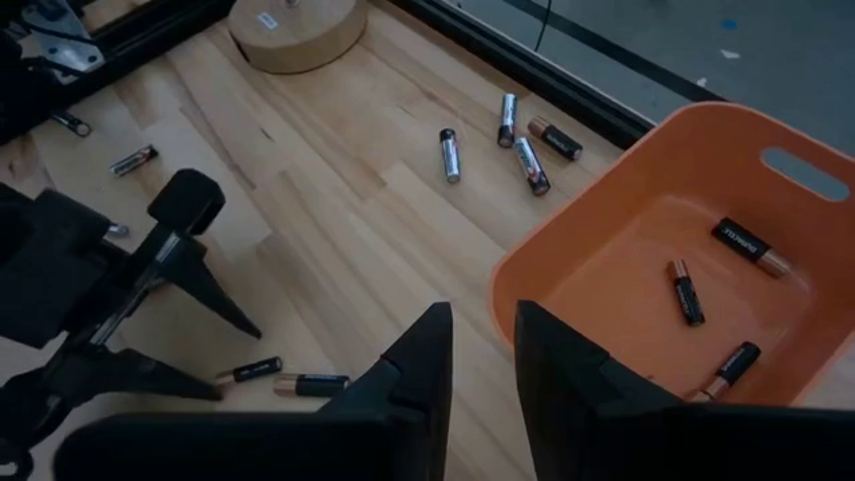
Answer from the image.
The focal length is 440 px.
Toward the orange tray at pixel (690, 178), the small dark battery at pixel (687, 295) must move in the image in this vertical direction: up.
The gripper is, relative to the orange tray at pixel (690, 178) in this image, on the left.
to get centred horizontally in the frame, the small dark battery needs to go left.
